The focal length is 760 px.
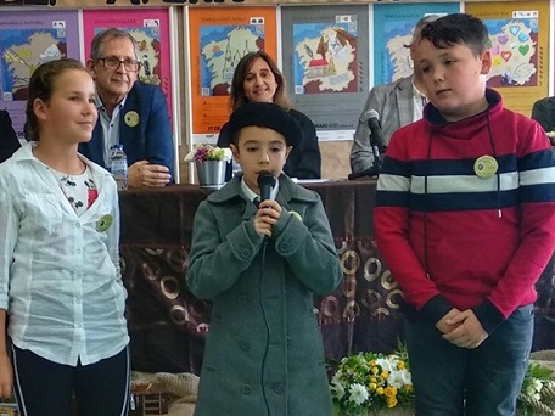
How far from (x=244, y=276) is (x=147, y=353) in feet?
3.13

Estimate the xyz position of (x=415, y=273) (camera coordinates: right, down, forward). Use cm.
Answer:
(32, 15, 182)

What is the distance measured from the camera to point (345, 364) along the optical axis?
2.35 m

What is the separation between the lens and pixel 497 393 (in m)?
1.82

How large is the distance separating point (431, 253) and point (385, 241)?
0.36ft

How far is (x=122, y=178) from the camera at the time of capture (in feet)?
8.58

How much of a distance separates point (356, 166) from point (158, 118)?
2.77 ft

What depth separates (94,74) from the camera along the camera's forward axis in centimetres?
286

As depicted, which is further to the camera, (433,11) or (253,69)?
(433,11)

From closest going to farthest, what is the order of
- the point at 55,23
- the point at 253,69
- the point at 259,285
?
1. the point at 259,285
2. the point at 253,69
3. the point at 55,23

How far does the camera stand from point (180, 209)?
251cm

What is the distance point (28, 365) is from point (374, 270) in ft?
4.39

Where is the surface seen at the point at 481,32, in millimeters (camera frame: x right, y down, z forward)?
(460, -400, 1808)

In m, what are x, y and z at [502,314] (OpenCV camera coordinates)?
(0.50, 0.24, 1.76)

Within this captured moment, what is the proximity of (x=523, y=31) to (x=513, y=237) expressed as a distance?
8.29 ft

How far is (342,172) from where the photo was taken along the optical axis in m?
4.03

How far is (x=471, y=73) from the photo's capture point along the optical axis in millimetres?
1784

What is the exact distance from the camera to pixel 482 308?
177cm

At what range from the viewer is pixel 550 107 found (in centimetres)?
315

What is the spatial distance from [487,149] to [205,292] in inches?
28.6

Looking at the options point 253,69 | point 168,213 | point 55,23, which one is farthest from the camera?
point 55,23

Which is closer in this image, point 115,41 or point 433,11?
point 115,41

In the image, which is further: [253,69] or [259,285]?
[253,69]
